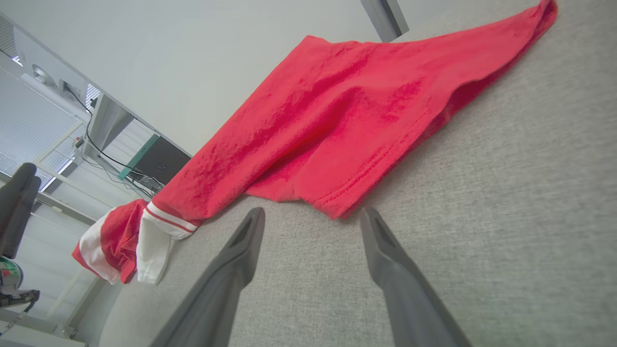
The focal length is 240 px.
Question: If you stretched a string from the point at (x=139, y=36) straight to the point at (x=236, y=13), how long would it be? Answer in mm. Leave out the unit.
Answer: 369

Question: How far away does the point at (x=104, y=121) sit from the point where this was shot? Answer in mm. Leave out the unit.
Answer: 1196

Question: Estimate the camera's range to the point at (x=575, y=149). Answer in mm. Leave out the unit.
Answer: 98

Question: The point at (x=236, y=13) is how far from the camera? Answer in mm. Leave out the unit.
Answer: 630

